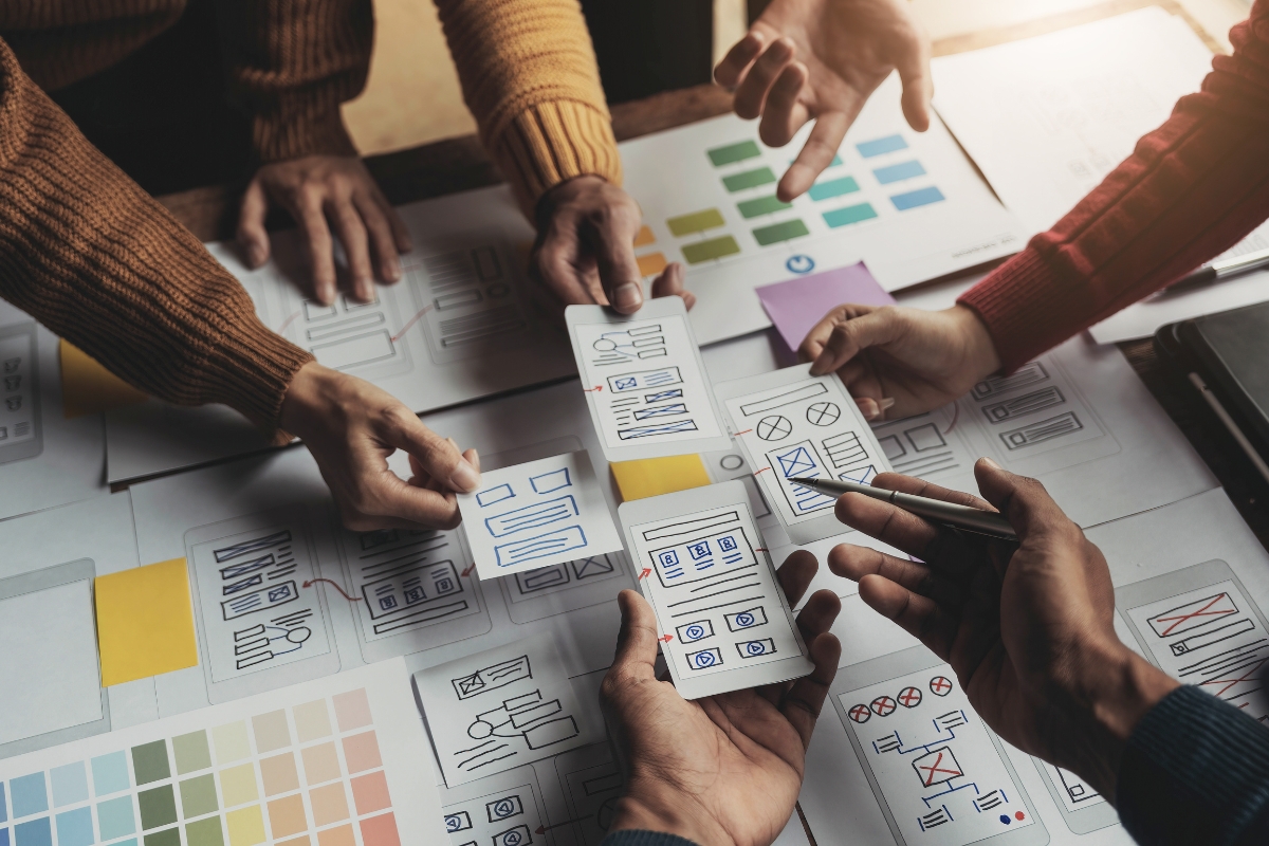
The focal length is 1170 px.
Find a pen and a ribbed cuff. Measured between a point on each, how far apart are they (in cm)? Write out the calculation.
Pen: pixel (921, 508), depth ≈ 67.2 cm
Ribbed cuff: pixel (556, 148), depth ≈ 82.8 cm
Gap in the image plane ≈ 32.8 cm
Depth gap = 82.8 - 67.2 = 15.6 cm
Straight-line distance = √(gap in the image plane² + depth gap²) = √(32.8² + 15.6²) = 36.3 cm
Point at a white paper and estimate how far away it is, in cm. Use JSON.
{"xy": [819, 242], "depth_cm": 86.7}
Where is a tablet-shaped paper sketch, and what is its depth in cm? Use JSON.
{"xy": [713, 591], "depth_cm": 68.8}
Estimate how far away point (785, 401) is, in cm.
76.5
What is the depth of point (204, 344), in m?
0.74
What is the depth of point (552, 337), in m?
0.82
